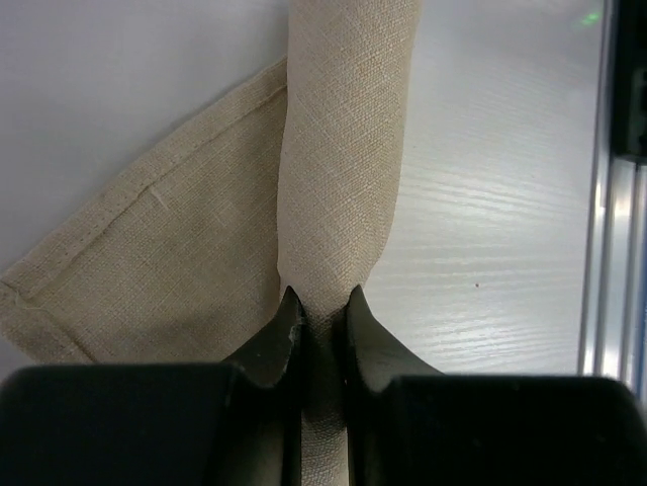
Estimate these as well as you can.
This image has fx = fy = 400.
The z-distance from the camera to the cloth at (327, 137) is 12.6 cm.
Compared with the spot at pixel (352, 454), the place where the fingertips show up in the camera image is higher.
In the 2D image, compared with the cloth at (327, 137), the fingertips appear lower.
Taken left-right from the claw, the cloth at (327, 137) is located 0.1 cm right.
